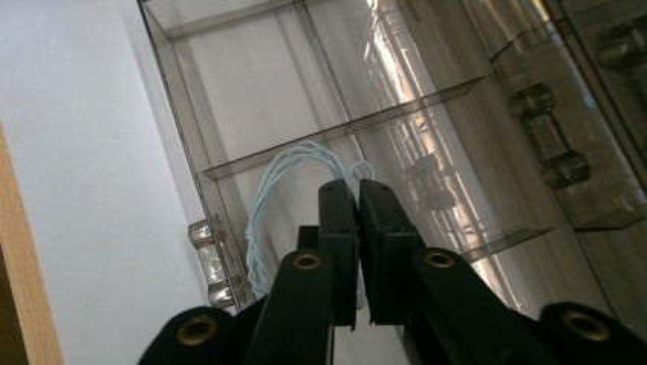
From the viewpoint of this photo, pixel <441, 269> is 64 mm away.
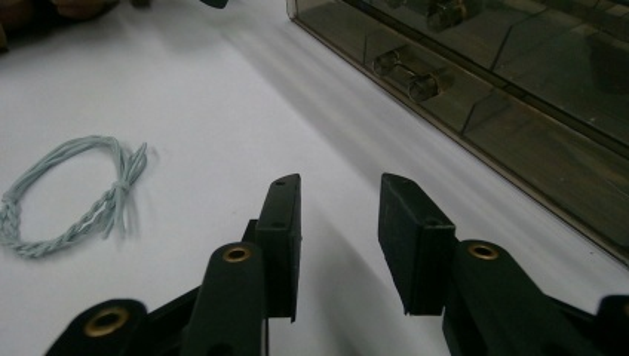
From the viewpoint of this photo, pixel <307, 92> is 181 mm away.
